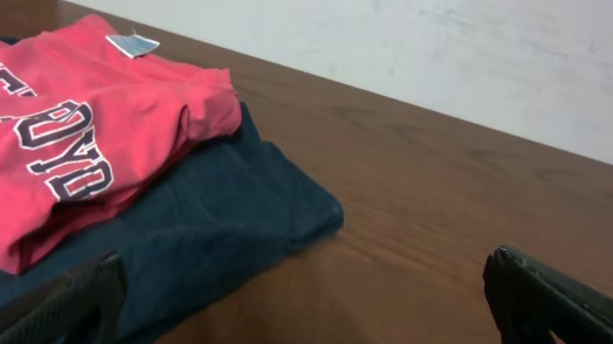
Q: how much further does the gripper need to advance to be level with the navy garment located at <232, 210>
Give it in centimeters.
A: Looks like 14.2 cm.
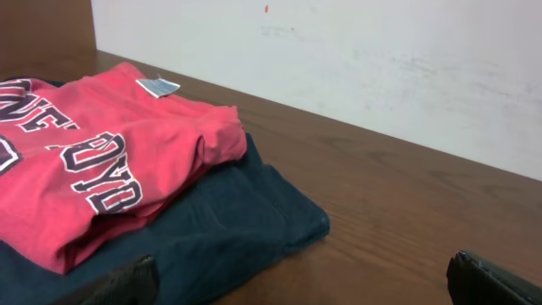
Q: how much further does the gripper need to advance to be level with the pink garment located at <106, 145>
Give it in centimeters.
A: Looks like 13.0 cm.
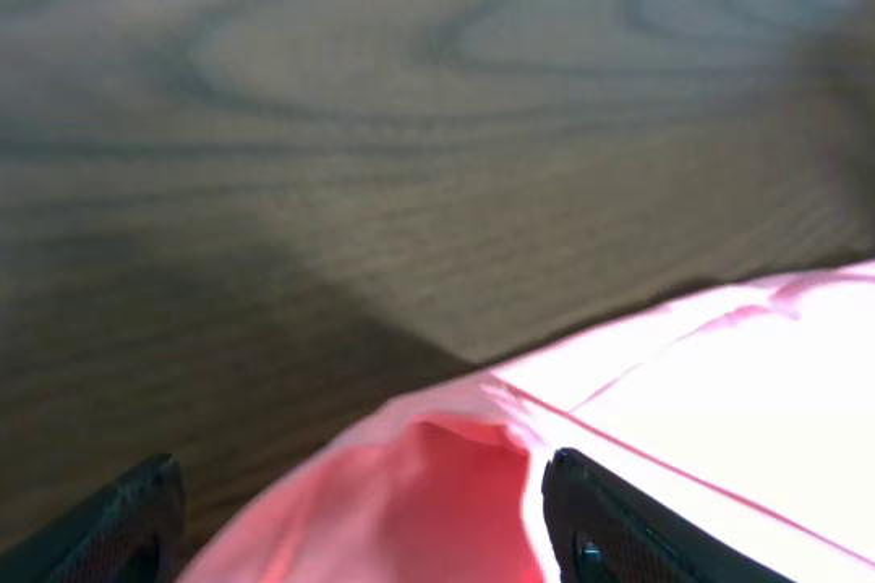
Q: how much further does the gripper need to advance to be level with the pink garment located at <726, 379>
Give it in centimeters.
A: Looks like 9.4 cm.
